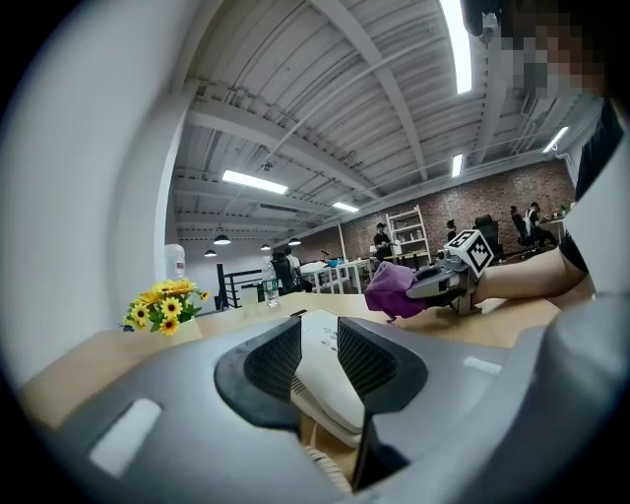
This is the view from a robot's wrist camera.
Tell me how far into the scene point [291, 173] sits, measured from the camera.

125.7 in.

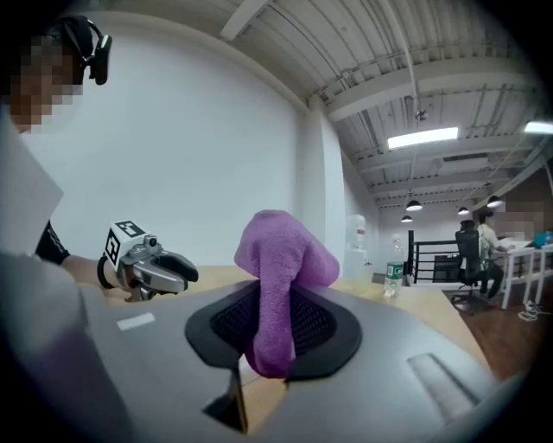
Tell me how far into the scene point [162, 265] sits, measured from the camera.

7.8 in.

